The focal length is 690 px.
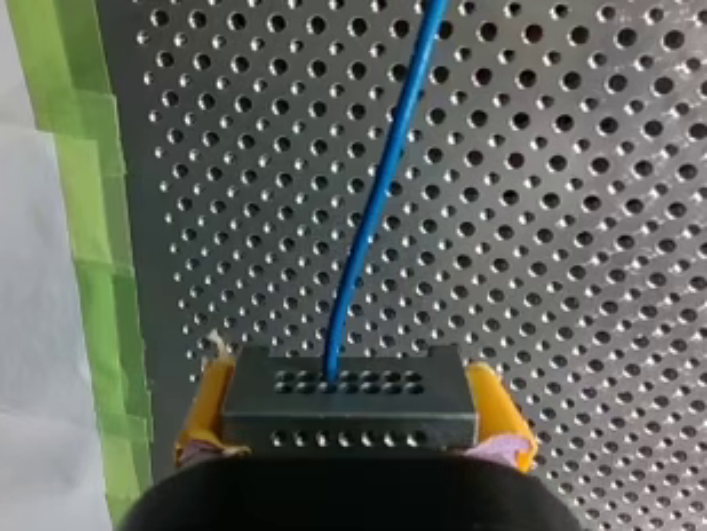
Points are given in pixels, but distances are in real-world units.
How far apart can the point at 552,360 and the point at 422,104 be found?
172mm

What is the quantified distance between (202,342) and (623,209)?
0.266m

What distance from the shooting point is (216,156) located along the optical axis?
37.8cm

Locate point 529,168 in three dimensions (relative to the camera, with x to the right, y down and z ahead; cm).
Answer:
(8.8, -4.9, 35.0)

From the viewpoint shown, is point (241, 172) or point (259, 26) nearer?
point (259, 26)

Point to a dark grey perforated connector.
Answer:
(348, 397)

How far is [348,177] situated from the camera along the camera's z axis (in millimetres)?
369

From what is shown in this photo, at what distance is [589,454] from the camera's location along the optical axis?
0.439 metres

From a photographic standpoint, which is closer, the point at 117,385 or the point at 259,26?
the point at 259,26

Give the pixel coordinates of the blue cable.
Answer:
(380,197)

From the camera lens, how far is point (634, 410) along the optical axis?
0.413 metres

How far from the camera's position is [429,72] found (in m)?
0.334

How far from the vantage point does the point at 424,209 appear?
0.371 m

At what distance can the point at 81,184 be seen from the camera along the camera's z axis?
0.403 meters

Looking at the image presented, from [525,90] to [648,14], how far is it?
59mm

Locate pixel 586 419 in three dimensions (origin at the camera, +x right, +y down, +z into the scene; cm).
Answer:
(14.3, 9.5, 42.5)

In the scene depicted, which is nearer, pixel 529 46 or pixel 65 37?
pixel 529 46

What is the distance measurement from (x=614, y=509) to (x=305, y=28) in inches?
14.03

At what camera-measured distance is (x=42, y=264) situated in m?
0.440
